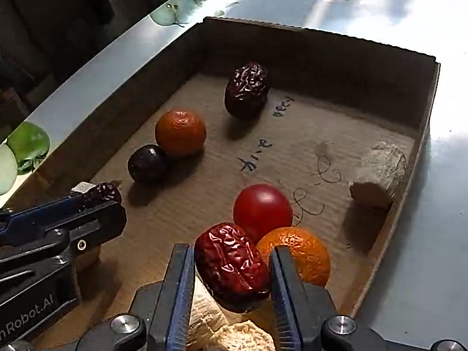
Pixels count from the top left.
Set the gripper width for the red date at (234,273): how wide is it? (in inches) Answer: 0.8 inches
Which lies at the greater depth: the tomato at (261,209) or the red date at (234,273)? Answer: the tomato
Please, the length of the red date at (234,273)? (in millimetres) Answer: 30 millimetres
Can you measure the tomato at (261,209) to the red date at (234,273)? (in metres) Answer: 0.064 metres
